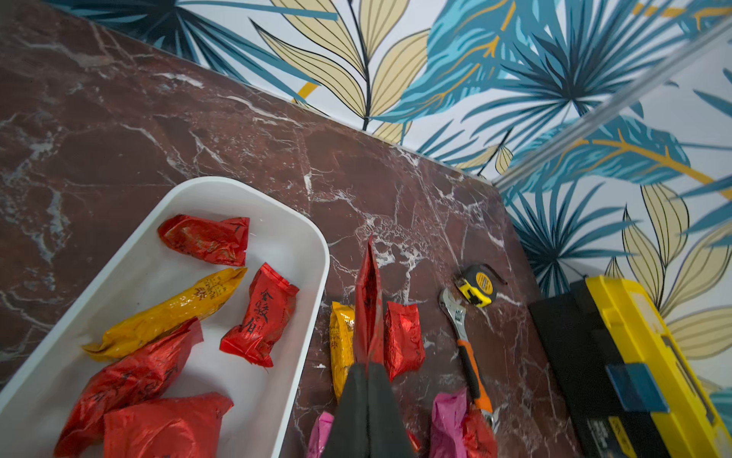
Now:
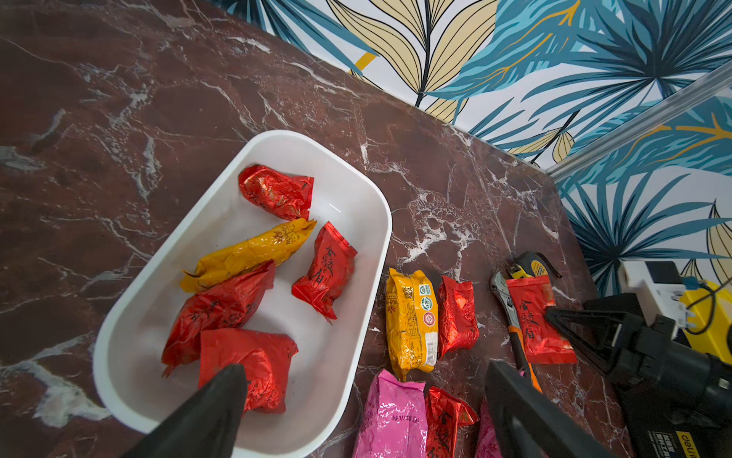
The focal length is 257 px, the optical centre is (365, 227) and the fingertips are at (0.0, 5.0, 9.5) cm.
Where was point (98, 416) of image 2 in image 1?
out of view
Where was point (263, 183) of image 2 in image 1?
[188, 232]
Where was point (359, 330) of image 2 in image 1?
[292, 379]
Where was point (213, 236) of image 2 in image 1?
[134, 293]
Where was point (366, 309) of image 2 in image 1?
[300, 354]
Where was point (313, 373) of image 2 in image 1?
[249, 427]
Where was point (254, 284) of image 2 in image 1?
[172, 348]
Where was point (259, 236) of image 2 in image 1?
[177, 296]
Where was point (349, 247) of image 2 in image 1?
[289, 285]
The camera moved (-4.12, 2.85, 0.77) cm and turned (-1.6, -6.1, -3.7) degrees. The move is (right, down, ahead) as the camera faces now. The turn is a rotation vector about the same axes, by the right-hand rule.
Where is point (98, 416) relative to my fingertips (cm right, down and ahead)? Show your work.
In image 1: out of view, so can't triangulate
Estimated depth ≈ 17.6 cm
Right of the camera ≈ -18.4 cm
Down from the camera ≈ 12.1 cm
From the fingertips = (right, down, depth) - fingertips = (-18.4, 12.1, 17.6) - (0.0, 5.0, 9.5) = (-18.4, 7.1, 8.1) cm
Is that point where the fingertips would close? no
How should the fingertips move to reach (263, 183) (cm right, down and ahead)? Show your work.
In image 1: (188, 232)
Lens distortion: small
Corrected for the turn = (188, 232) rotated by (1.6, 6.1, 3.7) degrees = (226, 215)
Disparity in x = 226 - 263 = -37 px
Pixels from centre = 226 - 365 = -139 px
Depth = (focal length * move right - pixels from centre * move ahead) / disparity = (257 * (-4.12) - (-139) * 0.77) / (-37) = (-1058.84 - (-107.03)) / (-37) = -951.81 / (-37) = 25.7 cm
Right of the camera ≈ -10.3 cm
Down from the camera ≈ -4.2 cm
From the fingertips = (right, down, depth) - fingertips = (-10.3, -4.2, 25.7) - (0.0, 5.0, 9.5) = (-10.3, -9.2, 16.2) cm
Is that point where the fingertips would close? no
